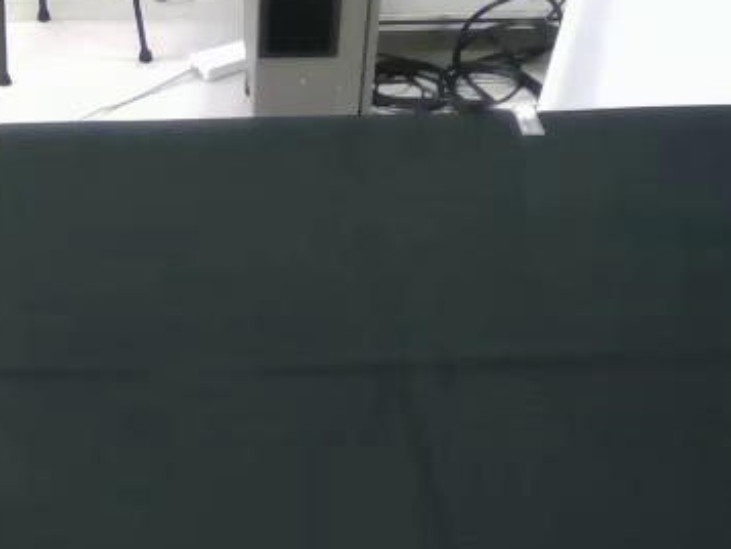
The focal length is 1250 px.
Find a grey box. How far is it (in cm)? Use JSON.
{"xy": [306, 15], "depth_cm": 228.8}
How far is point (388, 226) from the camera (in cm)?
93.2
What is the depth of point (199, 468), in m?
0.730
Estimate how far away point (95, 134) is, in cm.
103.6
